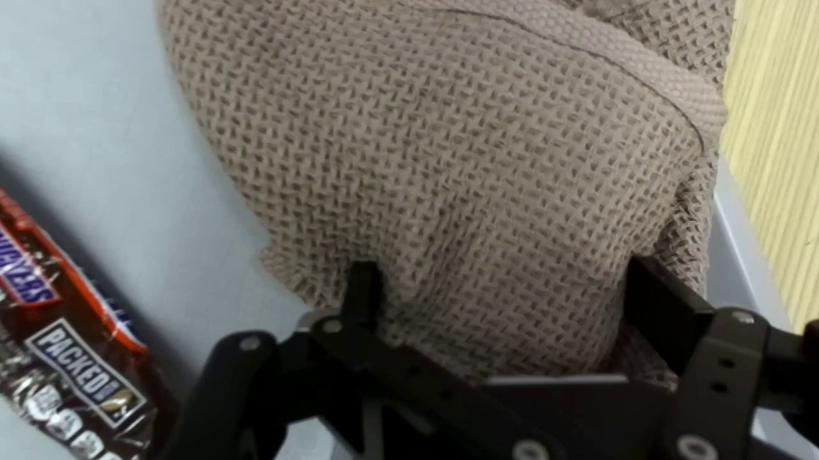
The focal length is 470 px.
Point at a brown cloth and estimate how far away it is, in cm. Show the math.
Pixel: (448, 160)
Edges: (241, 193), (712, 193)
Size in the image = 712 - 241 = 471 px
True size: about 15.2 cm
Depth = focal length * true size / size in the image = 470 * 15.2 / 471 = 15.2 cm
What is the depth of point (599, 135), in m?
0.140
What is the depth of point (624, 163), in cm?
14.1
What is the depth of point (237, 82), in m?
0.142
